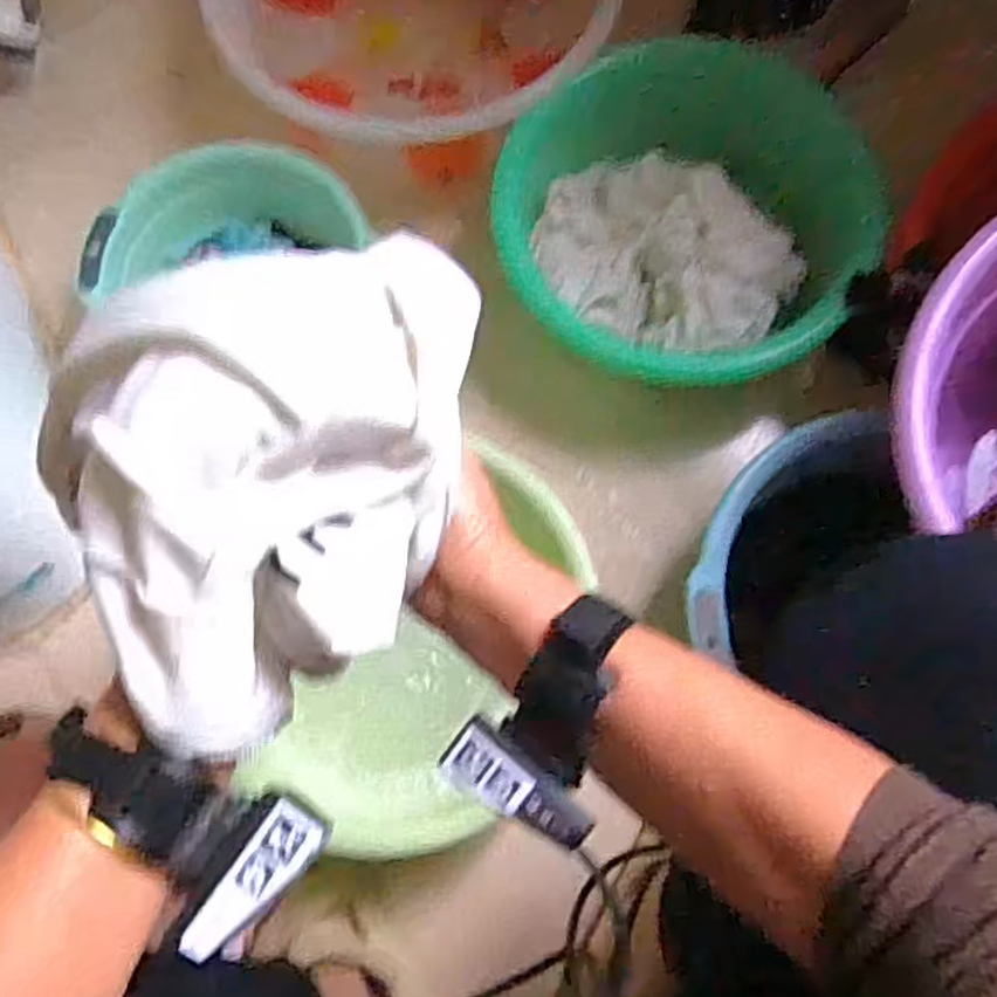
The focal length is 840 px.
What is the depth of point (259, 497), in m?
0.288
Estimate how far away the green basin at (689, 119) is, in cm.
75.4
